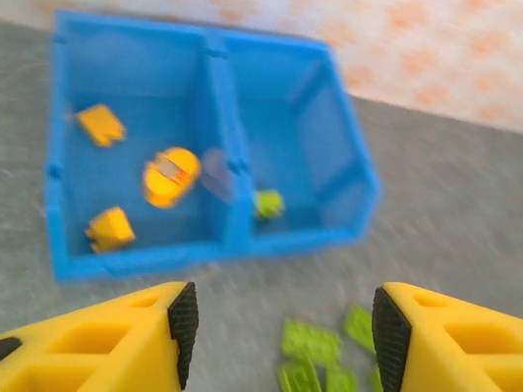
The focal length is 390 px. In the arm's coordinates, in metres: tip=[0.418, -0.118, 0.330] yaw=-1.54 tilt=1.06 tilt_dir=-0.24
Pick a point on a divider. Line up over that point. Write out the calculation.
Divider: pixel (221, 146)
Going straight down, the gripper lands at: (142, 365)
Gap right in the image ~ 0.031 m
Gap up in the image ~ 0.178 m
Image right, in the arm's axes = (cos(yaw), sin(yaw)) = (cos(-1.54), sin(-1.54)) = (0.031, -1.000)
Image up, in the arm's axes = (-sin(yaw), cos(yaw)) = (1.000, 0.031)
Move = gap right * image right + gap up * image up = 0.031 * (0.031, -1.000) + 0.178 * (1.000, 0.031) = (0.179, -0.025) m
New position = tip + move = (0.418, -0.118) + (0.179, -0.025) = (0.597, -0.143) m
Length of the move = sqrt(0.179**2 + (-0.025)**2) = 0.181 m
Lined up before the move (within 0.02 m)? 0.181 >= 0.02, so no
